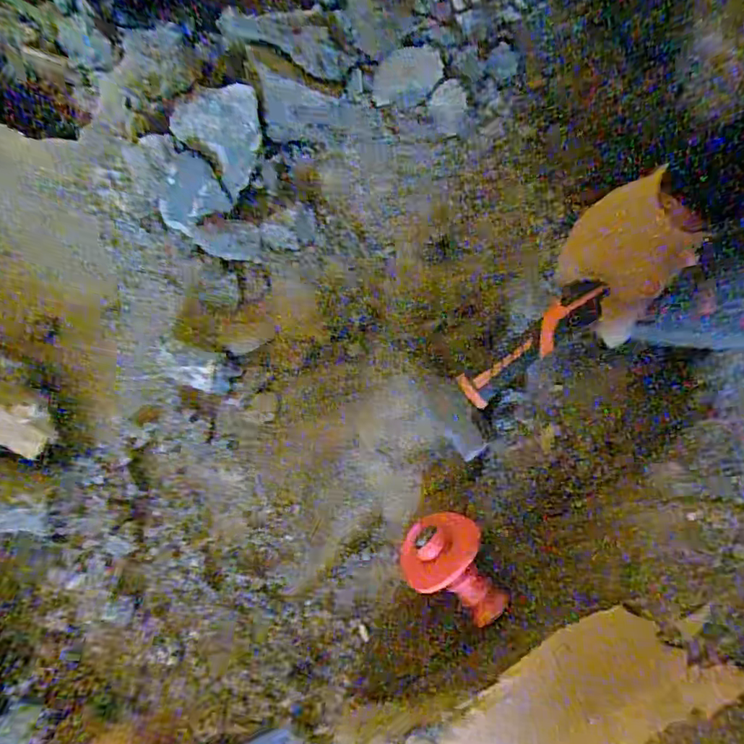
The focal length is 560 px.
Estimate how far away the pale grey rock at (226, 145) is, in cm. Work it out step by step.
Edge pixels: (233, 84), (234, 199)
Physical size ~ 12.0 cm
Size in the image = sqrt((234 - 233)**2 + (199 - 84)**2) = 115 px
Distance = focal length * physical size / size in the image = 560 * 12.0 / 115 = 58.4 cm
